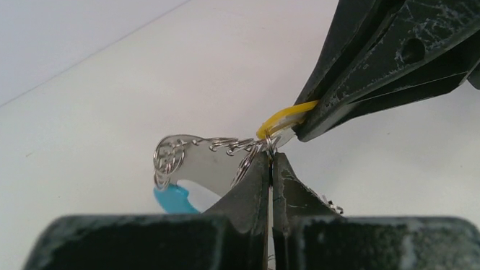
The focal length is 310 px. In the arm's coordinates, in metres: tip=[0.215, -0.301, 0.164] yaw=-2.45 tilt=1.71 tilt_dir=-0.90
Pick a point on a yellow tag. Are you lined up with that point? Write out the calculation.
Yellow tag: pixel (287, 118)
Spot straight below the gripper: (271, 160)
Offset right in the picture ≈ 0.010 m
Offset up in the picture ≈ 0.010 m
Picture right, in the arm's axes = (cos(yaw), sin(yaw)) = (cos(-2.45), sin(-2.45)) = (-0.770, -0.638)
Picture up, in the arm's axes = (-sin(yaw), cos(yaw)) = (0.638, -0.770)
Move = offset right * picture right + offset up * picture up = 0.010 * (-0.770, -0.638) + 0.010 * (0.638, -0.770) = (-0.001, -0.014) m
Target = tip + move = (0.215, -0.301) + (-0.001, -0.014) = (0.214, -0.315) m
Distance to move = sqrt((-0.001)^2 + (-0.014)^2) = 0.014 m
Lined up (within 0.02 m)? 0.014 < 0.02, so yes
